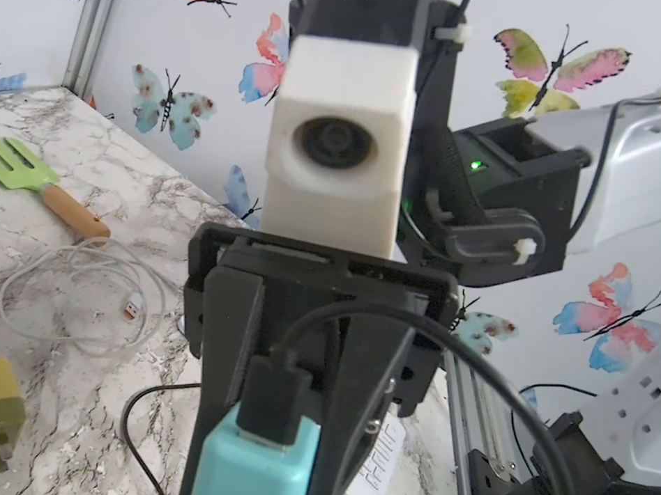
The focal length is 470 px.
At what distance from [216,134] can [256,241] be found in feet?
2.099

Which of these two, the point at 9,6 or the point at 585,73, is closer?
the point at 9,6

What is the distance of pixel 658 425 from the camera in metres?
0.399

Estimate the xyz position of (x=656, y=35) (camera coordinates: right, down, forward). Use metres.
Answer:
(0.345, -0.216, 0.641)

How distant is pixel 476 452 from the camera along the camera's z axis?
0.586 meters

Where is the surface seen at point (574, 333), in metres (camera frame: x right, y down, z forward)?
(0.340, 0.123, 0.782)

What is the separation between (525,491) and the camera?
49.3 cm

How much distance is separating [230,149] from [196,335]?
2.136ft

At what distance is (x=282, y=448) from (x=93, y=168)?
0.566m

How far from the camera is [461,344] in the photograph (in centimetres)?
14.9

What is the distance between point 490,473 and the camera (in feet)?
1.881

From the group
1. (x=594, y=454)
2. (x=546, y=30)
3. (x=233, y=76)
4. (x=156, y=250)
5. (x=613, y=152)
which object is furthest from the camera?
(x=233, y=76)

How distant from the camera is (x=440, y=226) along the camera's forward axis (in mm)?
231

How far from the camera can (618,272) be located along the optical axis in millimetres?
744

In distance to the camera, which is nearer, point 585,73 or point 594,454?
point 594,454

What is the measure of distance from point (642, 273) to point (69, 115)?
2.672 feet

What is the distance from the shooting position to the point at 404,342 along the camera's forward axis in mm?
144

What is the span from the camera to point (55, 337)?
1.115 feet

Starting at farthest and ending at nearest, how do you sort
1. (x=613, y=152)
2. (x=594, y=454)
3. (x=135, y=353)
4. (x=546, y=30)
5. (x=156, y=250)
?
1. (x=546, y=30)
2. (x=156, y=250)
3. (x=594, y=454)
4. (x=135, y=353)
5. (x=613, y=152)

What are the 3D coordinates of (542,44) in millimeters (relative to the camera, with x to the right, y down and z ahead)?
(240, -224, 658)

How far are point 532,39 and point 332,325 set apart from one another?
24.11 inches

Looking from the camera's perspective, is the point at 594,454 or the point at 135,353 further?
the point at 594,454
